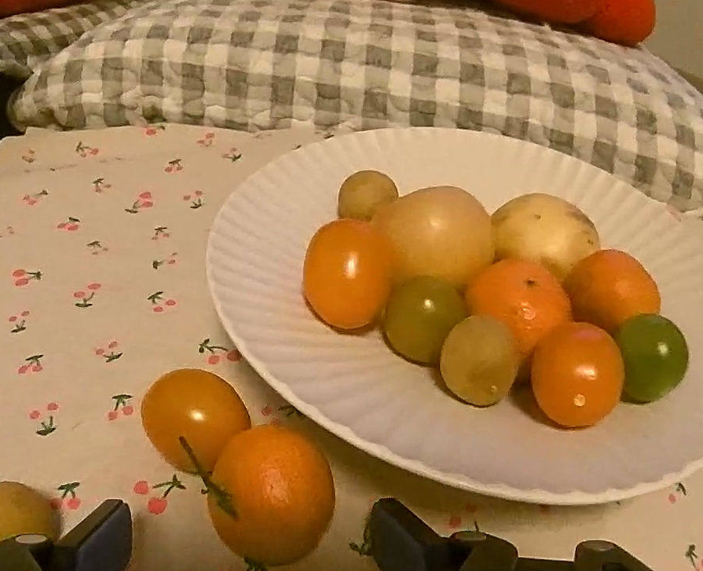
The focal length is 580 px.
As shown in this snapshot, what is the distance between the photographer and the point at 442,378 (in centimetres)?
19.3

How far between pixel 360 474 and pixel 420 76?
0.263 m

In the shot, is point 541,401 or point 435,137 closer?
point 541,401

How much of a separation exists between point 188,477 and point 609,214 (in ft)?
0.713

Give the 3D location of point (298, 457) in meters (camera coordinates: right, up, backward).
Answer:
(-0.013, -0.044, -0.147)

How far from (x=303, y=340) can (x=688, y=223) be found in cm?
28.3

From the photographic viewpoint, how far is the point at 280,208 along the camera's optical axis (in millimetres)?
238

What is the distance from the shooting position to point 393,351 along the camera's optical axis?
203mm

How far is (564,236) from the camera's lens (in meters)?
0.217

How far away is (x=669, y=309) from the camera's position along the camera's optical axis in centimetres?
21.4

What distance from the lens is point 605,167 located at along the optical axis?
0.350 metres

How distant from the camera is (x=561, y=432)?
0.166 meters

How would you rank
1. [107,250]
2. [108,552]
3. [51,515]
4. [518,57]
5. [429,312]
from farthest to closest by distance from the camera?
1. [518,57]
2. [107,250]
3. [429,312]
4. [51,515]
5. [108,552]

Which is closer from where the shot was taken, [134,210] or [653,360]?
[653,360]

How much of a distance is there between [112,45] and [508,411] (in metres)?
0.347

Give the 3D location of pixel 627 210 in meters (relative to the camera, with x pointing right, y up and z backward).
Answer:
(0.132, 0.039, -0.256)

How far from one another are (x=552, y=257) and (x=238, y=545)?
0.152 meters

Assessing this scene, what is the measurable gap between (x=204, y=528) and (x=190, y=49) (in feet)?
1.020

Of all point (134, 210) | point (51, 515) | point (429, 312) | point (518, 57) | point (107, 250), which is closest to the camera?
point (51, 515)

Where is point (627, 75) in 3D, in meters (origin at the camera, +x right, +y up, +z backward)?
(0.201, 0.155, -0.369)

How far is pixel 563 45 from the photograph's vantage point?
1.283 feet

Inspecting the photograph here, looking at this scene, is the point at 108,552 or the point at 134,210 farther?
the point at 134,210

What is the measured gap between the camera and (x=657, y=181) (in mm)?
345
